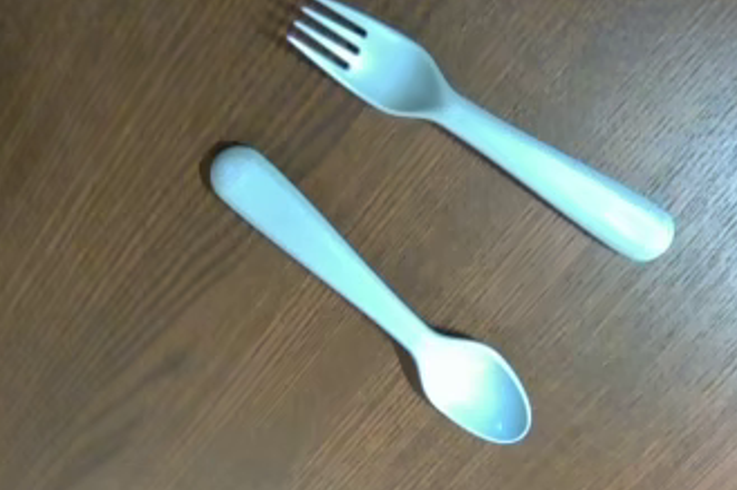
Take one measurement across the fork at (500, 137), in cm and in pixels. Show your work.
Physical span ≈ 15.8 cm
Endpoints: (300, 17), (670, 239)
Span in the image = √((670 − 300)² + (239 − 17)²) = 431 px
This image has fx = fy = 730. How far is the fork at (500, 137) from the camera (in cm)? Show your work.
Distance from the camera = focal length × physical span ÷ span in the image = 730 × 15.8 ÷ 431 = 26.8 cm
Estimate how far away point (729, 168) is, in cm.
27.1
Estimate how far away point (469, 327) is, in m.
0.291
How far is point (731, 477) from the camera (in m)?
0.318
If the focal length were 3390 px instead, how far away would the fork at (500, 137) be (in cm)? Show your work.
Distance from the camera = focal length × physical span ÷ span in the image = 3390 × 15.8 ÷ 431 = 124.3 cm
